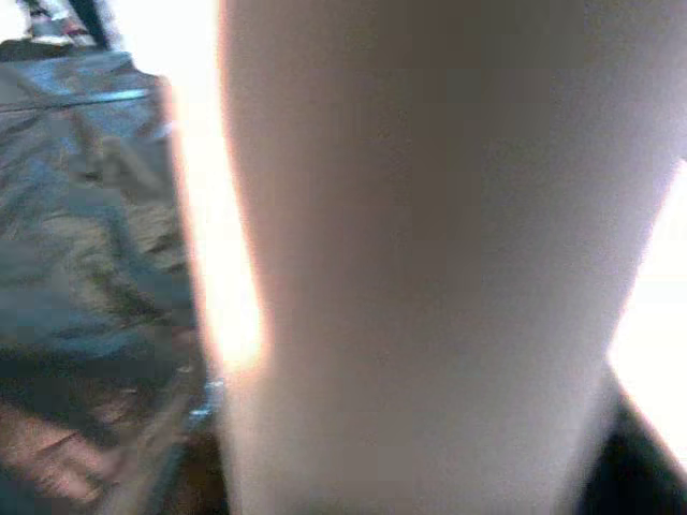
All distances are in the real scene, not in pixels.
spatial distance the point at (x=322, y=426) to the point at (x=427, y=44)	46 millimeters
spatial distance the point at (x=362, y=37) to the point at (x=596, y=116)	23 millimeters
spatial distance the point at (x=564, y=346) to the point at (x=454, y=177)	25 millimeters
